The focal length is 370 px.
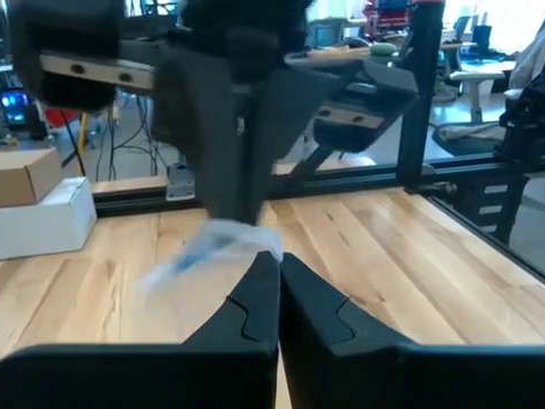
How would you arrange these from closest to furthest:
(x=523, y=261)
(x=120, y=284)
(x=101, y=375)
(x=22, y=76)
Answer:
(x=101, y=375) → (x=22, y=76) → (x=120, y=284) → (x=523, y=261)

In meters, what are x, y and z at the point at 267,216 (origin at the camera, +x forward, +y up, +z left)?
(0.605, -0.020, 0.009)

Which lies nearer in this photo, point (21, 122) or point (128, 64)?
point (128, 64)

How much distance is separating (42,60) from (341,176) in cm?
60.1

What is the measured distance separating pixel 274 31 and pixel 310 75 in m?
0.028

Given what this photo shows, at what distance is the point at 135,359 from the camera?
0.110 ft

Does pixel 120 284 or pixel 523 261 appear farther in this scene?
pixel 523 261

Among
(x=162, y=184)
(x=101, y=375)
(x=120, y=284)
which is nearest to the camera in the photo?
(x=101, y=375)

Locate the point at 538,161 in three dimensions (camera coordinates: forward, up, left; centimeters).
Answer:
(73.5, 8.1, -50.5)

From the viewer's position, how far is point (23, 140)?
3320mm

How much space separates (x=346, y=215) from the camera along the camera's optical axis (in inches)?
23.69

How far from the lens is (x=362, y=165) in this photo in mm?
777

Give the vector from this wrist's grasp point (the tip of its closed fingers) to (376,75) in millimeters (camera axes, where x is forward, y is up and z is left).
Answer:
(72, 82, -48)

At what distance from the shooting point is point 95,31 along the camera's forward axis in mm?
146

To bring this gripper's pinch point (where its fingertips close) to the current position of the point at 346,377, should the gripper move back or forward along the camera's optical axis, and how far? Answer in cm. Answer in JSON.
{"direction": "back", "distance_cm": 5.7}

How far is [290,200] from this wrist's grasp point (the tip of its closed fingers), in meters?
0.548

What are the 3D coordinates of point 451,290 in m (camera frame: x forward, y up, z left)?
(0.431, -0.097, -0.202)

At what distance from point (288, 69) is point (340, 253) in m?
0.374

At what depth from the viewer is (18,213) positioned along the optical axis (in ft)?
1.549

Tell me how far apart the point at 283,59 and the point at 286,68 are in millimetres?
12

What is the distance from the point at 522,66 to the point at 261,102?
210.7 centimetres

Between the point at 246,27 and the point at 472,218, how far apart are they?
0.718 metres

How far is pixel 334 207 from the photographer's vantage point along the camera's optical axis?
0.629 meters

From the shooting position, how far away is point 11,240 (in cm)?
48.6

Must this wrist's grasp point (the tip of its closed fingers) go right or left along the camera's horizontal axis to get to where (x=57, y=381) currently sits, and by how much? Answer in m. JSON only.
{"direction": "left", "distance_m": 0.022}

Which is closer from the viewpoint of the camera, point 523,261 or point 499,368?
point 499,368

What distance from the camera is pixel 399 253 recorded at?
0.500m
